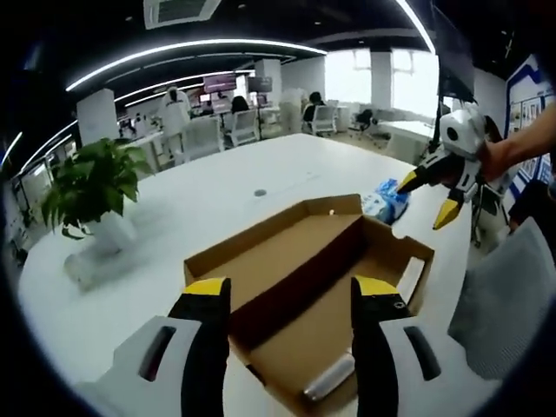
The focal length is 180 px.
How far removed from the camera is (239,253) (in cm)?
33.0

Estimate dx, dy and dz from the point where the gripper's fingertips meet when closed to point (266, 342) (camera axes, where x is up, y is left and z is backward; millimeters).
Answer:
(-152, 26, -82)

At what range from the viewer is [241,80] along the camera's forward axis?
5475 millimetres

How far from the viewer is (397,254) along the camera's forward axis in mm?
272

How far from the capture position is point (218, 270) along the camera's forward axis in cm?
29.2

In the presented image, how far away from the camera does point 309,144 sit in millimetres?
1030

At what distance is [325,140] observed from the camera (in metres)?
1.114

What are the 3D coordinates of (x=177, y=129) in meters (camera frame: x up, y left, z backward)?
(0.989, 1.495, -2.082)

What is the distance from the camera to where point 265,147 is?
1016mm

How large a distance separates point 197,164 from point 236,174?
310mm

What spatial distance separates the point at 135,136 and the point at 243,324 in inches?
219.85

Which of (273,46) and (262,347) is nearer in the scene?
(262,347)

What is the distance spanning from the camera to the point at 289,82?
19.586 ft

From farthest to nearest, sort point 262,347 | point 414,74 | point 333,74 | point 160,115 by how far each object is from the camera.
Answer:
1. point 333,74
2. point 414,74
3. point 160,115
4. point 262,347

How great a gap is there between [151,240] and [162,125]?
250.6cm

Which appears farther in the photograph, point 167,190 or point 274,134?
point 274,134

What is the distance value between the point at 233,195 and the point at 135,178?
32.1 cm

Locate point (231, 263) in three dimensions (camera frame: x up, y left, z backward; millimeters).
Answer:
(-111, 98, -309)

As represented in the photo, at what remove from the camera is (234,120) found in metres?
2.388

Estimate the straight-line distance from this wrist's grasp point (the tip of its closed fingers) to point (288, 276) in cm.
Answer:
10.9

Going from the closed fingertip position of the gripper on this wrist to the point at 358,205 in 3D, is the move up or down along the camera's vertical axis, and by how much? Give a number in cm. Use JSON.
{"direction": "up", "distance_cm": 4.3}

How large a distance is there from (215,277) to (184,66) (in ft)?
21.538

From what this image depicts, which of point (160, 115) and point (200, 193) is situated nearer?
point (200, 193)

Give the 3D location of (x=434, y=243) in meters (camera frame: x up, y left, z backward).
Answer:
(-0.103, -0.365, -0.335)

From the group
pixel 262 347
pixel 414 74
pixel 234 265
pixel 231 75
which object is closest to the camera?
pixel 262 347

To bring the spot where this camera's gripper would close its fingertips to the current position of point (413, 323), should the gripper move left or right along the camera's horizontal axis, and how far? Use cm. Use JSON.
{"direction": "right", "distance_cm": 5.5}

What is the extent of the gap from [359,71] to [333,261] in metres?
5.726
